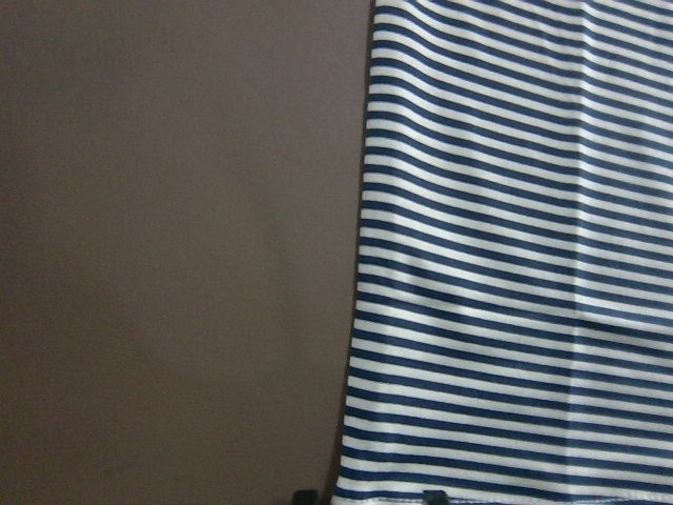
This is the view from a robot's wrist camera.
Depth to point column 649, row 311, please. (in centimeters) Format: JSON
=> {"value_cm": 18.6}
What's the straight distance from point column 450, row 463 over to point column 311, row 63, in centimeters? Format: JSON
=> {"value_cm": 14.5}
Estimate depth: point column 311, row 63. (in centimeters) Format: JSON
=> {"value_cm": 16.9}
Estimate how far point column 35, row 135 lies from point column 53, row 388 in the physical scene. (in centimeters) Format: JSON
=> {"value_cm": 7.8}
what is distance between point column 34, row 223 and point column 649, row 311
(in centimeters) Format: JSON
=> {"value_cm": 21.7}
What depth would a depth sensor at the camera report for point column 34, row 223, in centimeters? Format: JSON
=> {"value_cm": 14.8}
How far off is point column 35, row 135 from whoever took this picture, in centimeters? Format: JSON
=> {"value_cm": 15.0}
